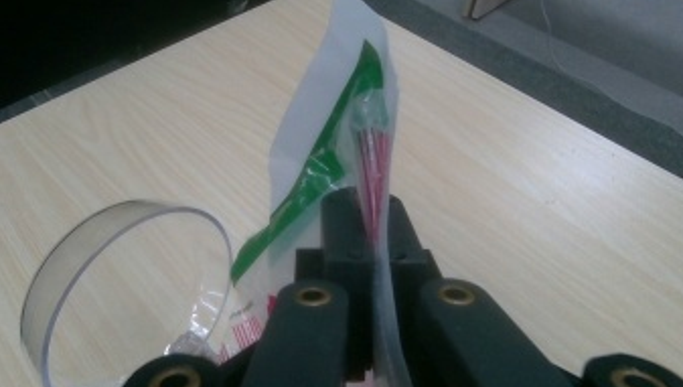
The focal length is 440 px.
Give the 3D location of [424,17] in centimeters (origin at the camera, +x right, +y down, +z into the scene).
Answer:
(29.4, -62.8, 158.3)

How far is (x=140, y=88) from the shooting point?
43.6cm

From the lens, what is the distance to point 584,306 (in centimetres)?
32.3

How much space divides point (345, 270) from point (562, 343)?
11.21 inches

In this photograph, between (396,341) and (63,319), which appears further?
(63,319)

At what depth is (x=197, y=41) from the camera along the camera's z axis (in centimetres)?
48.7

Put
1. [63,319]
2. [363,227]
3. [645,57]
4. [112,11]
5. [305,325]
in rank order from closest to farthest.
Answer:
[305,325] < [363,227] < [63,319] < [112,11] < [645,57]

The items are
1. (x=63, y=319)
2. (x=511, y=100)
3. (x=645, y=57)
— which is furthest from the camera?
(x=645, y=57)

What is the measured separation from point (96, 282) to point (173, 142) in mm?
143

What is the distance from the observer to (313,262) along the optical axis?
8.8 centimetres

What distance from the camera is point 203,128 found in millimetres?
407

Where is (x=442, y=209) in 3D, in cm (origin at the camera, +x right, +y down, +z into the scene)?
(8.3, 1.3, 36.7)

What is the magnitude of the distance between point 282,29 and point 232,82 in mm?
106

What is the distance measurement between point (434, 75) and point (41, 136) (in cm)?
39.1

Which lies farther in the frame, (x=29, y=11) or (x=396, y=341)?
(x=29, y=11)

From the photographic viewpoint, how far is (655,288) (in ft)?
1.101

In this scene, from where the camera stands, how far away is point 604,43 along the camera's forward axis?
154.1 centimetres

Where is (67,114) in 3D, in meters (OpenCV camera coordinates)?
(-0.264, -0.076, 0.408)

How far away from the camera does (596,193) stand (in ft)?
1.273

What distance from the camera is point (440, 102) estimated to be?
17.60 inches

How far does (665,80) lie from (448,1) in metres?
0.748

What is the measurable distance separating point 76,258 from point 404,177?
0.963ft

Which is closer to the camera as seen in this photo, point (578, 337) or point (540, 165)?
point (578, 337)
